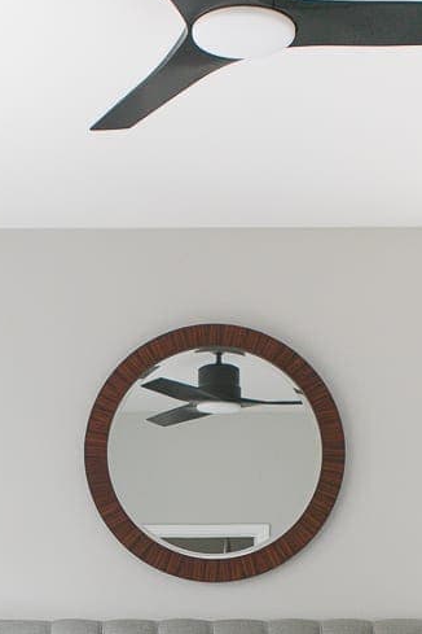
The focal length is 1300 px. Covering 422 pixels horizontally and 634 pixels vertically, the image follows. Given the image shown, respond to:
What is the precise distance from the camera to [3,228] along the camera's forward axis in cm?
462

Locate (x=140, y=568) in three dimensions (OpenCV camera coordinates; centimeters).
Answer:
(-24, 85, 432)

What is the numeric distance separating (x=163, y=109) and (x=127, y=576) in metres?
1.59

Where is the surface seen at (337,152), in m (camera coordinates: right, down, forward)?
(0.38, -0.49, 3.98)

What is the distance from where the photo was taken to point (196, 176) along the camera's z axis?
418cm

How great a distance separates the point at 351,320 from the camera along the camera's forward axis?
4565 millimetres

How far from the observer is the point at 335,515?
14.4ft

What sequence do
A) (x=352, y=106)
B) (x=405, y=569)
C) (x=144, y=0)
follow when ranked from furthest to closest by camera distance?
1. (x=405, y=569)
2. (x=352, y=106)
3. (x=144, y=0)

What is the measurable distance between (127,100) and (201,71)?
0.62 ft

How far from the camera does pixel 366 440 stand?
4.46 meters

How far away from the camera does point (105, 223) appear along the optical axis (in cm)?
458

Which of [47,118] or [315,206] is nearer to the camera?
[47,118]

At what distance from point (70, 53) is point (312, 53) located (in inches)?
24.0

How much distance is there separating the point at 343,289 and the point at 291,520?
0.84m

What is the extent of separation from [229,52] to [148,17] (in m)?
0.59

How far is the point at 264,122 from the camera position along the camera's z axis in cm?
377

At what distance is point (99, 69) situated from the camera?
344 cm

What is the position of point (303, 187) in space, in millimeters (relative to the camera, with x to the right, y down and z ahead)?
(300, -417, 4270)

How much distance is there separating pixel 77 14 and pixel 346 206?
1542 millimetres

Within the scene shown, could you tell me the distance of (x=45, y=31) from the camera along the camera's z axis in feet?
10.6

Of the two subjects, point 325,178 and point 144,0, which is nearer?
point 144,0

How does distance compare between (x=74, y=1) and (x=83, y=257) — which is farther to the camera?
(x=83, y=257)

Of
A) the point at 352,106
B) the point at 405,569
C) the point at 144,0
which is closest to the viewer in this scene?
the point at 144,0
